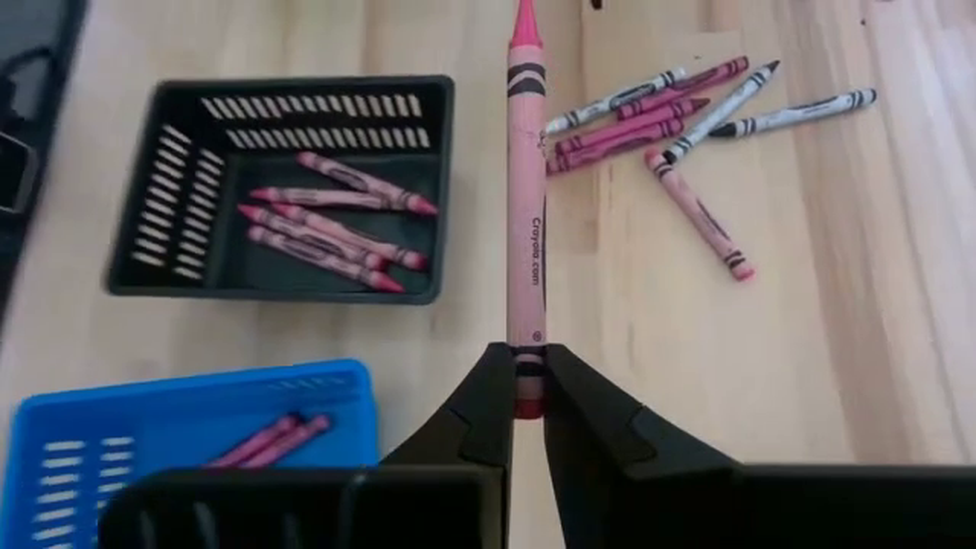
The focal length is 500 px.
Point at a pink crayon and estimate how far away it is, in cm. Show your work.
Pixel: (679, 191)
Endpoints: (648, 151), (748, 277)
Apparent size = sqrt((748 - 648)**2 + (277 - 151)**2) = 161 px
True size ~ 8.4 cm
Depth = focal length * true size / apparent size = 500 * 8.4 / 161 = 26.1 cm
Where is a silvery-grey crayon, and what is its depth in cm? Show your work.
Pixel: (842, 104)
Endpoints: (711, 136), (876, 95)
Apparent size = sqrt((876 - 711)**2 + (136 - 95)**2) = 170 px
True size ~ 9.1 cm
Depth = focal length * true size / apparent size = 500 * 9.1 / 170 = 26.8 cm
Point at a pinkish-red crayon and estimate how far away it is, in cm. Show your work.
Pixel: (723, 73)
Endpoints: (617, 116), (747, 63)
Apparent size = sqrt((747 - 617)**2 + (116 - 63)**2) = 140 px
True size ~ 8.2 cm
Depth = focal length * true size / apparent size = 500 * 8.2 / 140 = 29.3 cm
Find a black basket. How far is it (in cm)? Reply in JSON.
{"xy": [229, 130], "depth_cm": 27.4}
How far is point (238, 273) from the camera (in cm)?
27.2
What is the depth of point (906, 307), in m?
0.24
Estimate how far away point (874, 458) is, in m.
0.23
